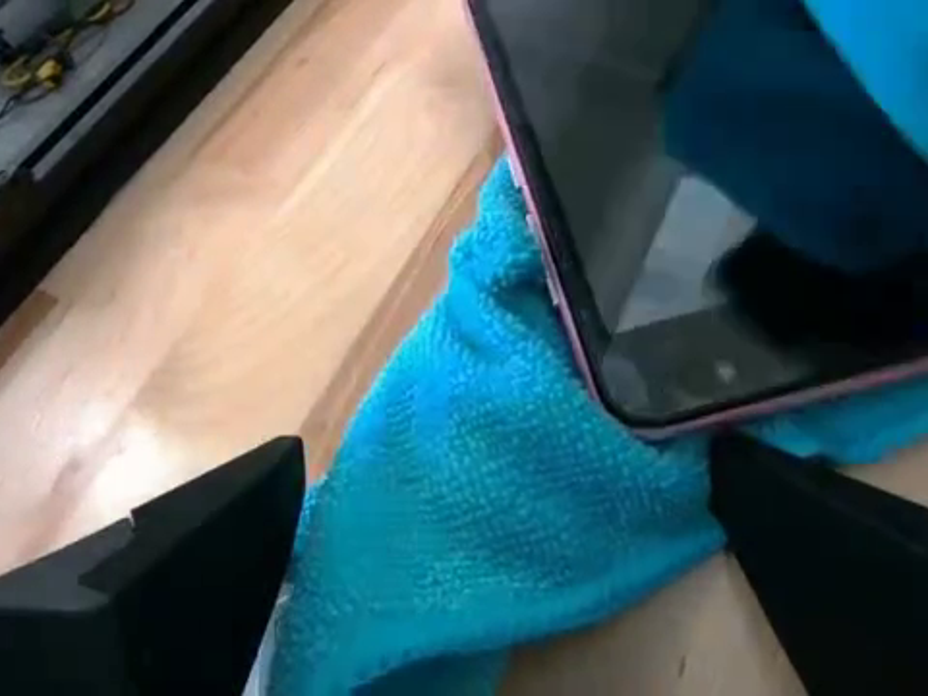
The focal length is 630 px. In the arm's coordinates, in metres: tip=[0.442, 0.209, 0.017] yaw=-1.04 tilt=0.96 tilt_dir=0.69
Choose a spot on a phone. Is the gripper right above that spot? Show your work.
Phone: at (785, 273)
Going straight down, the gripper lands at: (511, 463)
Offset right in the image ≈ 0.049 m
Offset up in the image ≈ 0.024 m
Image right, in the arm's axes = (cos(yaw), sin(yaw)) = (cos(-1.04), sin(-1.04)) = (0.506, -0.862)
Image up, in the arm's axes = (-sin(yaw), cos(yaw)) = (0.862, 0.506)
Move = offset right × image right + offset up × image up = 0.049 × (0.506, -0.862) + 0.024 × (0.862, 0.506) = (0.045, -0.030) m
Target = tip + move = (0.442, 0.209) + (0.045, -0.030) = (0.487, 0.179) m
Length of the move = √(0.045² + (-0.030)²) = 0.054 m
Lined up (within 0.02 m)? 0.054 ≥ 0.02, so no
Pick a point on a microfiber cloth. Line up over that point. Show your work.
Microfiber cloth: at (501, 521)
Going straight down, the gripper lands at: (511, 463)
Offset right in the image ≈ -0.001 m
Offset up in the image ≈ -0.012 m
Image right, in the arm's axes = (cos(yaw), sin(yaw)) = (cos(-1.04), sin(-1.04)) = (0.506, -0.862)
Image up, in the arm's axes = (-sin(yaw), cos(yaw)) = (0.862, 0.506)
Move = offset right × image right + offset up × image up = -0.001 × (0.506, -0.862) + (-0.012) × (0.862, 0.506) = (-0.011, -0.005) m
Target = tip + move = (0.442, 0.209) + (-0.011, -0.005) = (0.431, 0.204) m
Length of the move = √((-0.011)² + (-0.005)²) = 0.012 m
Lined up before moving (within 0.02 m)? 0.012 < 0.02, so yes
